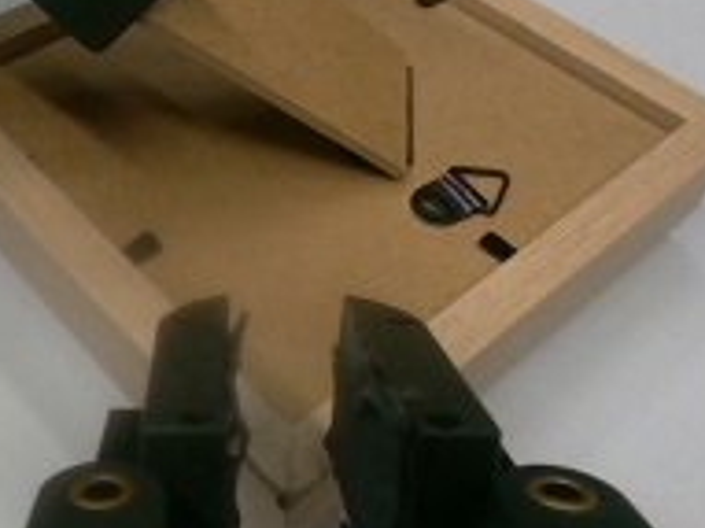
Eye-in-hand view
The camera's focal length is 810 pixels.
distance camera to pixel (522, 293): 12.0 cm
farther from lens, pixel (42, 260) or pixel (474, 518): pixel (42, 260)
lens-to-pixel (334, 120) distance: 13.4 cm
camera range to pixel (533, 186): 14.9 cm
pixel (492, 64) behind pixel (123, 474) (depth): 11.0 cm
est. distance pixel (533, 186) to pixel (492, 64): 3.9 cm
